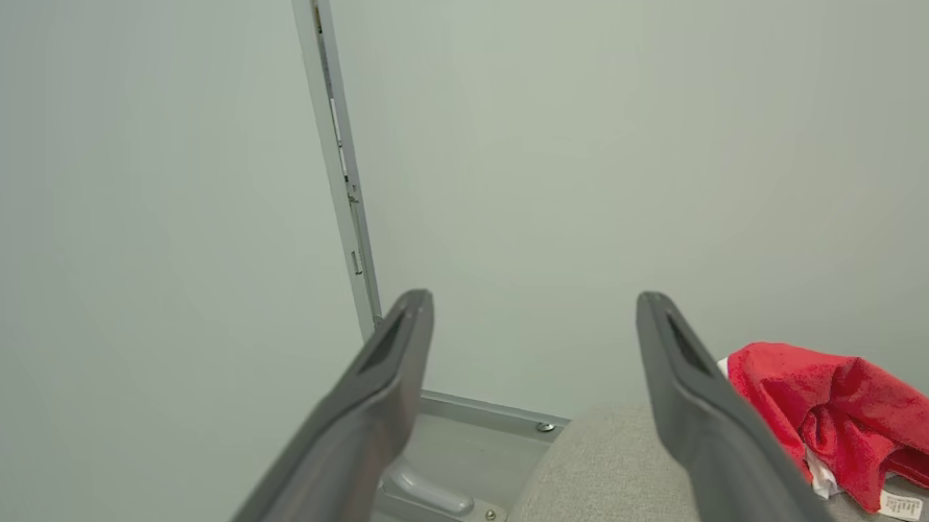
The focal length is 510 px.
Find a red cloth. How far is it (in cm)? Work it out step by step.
Pixel: (834, 406)
Opposite edges: (850, 492), (911, 386)
Apparent span = √((911 − 850)² + (492 − 386)²) = 122 px
Real span ≈ 8.6 cm
Distance from the camera = focal length × real span ÷ apparent span = 510 × 8.6 ÷ 122 = 36.0 cm
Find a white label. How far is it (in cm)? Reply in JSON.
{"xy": [903, 507], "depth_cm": 35.0}
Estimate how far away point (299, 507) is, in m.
0.062
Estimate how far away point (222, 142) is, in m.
0.523
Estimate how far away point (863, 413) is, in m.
0.360
